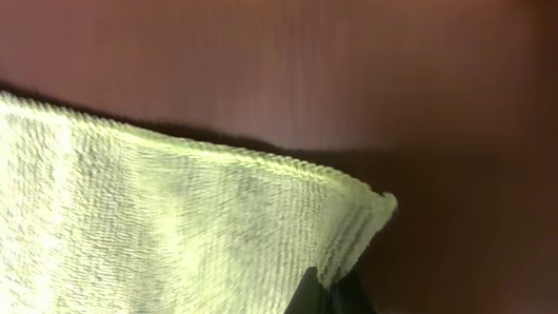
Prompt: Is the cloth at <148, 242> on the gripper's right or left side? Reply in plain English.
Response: The cloth at <148, 242> lies to the gripper's left.

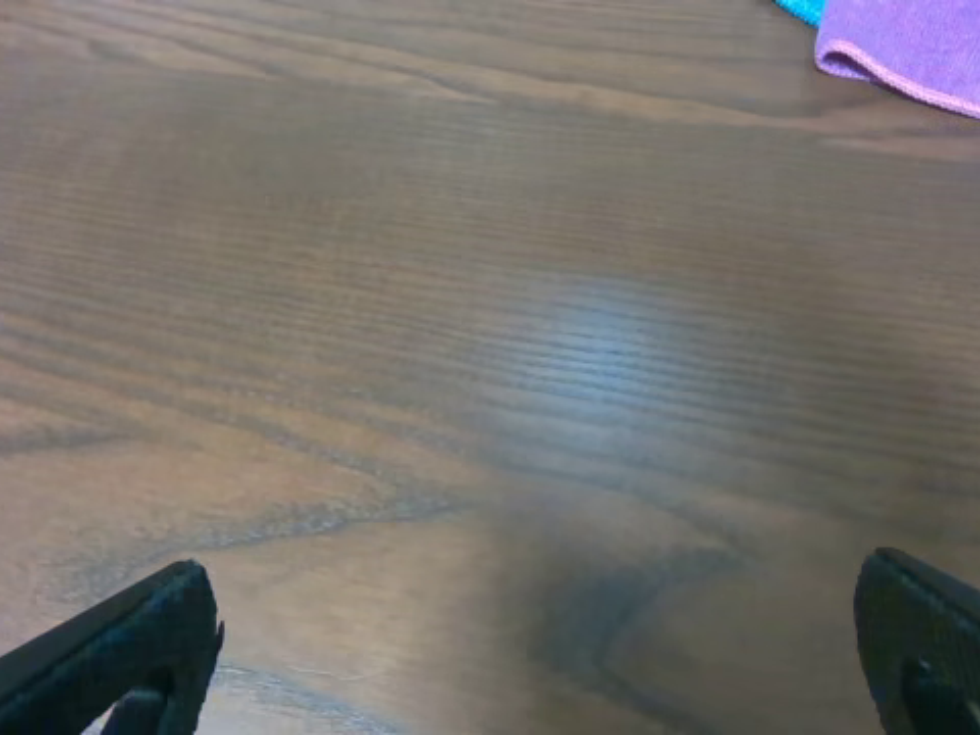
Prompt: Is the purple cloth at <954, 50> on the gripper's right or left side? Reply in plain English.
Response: The purple cloth at <954, 50> lies to the gripper's right.

